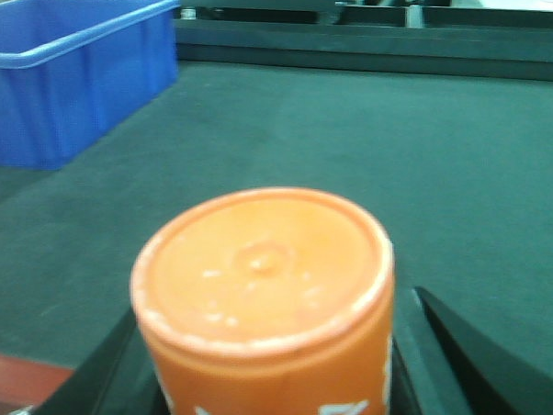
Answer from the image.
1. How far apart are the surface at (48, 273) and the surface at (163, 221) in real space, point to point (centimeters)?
Roughly 13.9 centimeters in a straight line.
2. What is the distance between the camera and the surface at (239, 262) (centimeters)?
8.0 centimeters, roughly.
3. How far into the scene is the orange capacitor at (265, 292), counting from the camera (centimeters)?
Close to 7.4 centimeters.
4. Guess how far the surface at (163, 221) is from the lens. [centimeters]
Looks like 57.0 centimeters.
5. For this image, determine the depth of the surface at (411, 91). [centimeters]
Maybe 95.1 centimeters.
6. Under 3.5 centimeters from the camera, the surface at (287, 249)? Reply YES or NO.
NO
